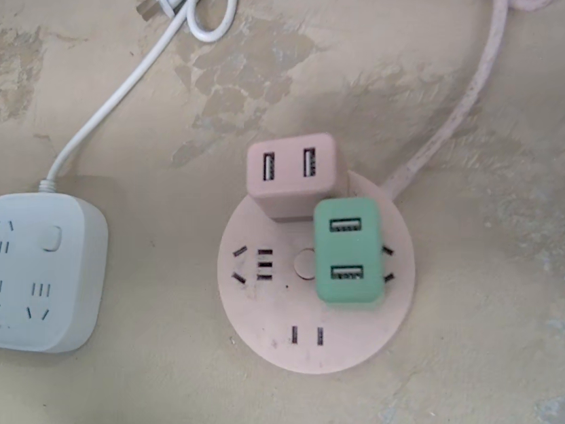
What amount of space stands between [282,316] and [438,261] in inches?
3.37

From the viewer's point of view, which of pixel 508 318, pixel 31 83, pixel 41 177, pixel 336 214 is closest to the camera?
pixel 336 214

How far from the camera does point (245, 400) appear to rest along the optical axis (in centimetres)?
25.9

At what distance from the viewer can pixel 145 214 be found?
302 millimetres

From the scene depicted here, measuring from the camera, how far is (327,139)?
0.665 ft

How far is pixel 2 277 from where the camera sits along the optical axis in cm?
28.3

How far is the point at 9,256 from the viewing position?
0.936 ft

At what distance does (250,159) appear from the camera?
0.209 metres

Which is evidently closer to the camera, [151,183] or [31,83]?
[151,183]

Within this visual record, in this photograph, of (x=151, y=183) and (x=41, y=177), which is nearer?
(x=151, y=183)

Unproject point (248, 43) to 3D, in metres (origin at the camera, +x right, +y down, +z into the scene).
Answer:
(-0.025, -0.106, 0.312)

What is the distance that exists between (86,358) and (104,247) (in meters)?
0.070

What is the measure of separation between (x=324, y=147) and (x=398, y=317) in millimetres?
83

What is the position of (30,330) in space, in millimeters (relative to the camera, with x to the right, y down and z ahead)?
(-160, 70, 268)

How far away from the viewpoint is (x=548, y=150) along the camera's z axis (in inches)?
9.97

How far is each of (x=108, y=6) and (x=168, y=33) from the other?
0.230 feet

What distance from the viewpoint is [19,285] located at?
27.8 cm

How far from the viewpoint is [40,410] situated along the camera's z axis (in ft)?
0.944

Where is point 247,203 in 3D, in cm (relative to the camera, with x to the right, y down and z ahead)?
(-2.1, -0.4, 25.4)

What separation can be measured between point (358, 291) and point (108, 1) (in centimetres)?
30.2

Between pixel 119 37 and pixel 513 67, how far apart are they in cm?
26.4

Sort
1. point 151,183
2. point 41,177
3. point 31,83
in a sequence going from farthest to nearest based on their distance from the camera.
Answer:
point 31,83, point 41,177, point 151,183

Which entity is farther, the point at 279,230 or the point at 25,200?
the point at 25,200
